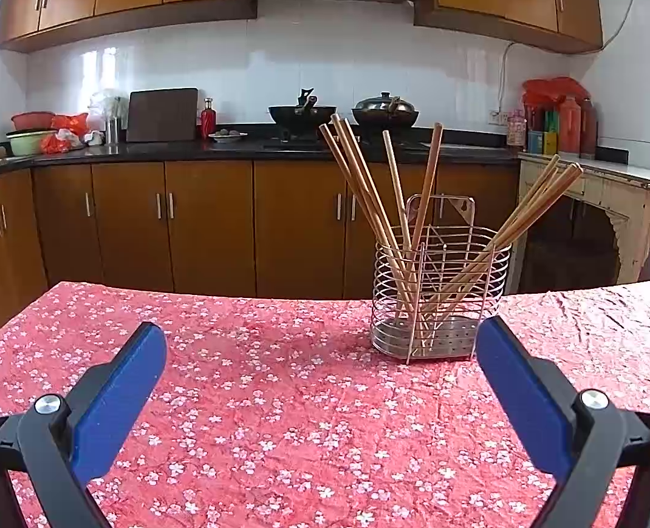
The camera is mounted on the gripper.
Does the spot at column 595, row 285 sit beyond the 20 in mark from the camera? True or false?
true
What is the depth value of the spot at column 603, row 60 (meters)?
1.507 m from the camera.
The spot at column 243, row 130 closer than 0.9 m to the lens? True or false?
false
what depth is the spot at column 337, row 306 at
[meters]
The spot at column 337, row 306 sits about 0.518 m away.
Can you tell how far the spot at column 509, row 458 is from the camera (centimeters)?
That's 25.5 cm.
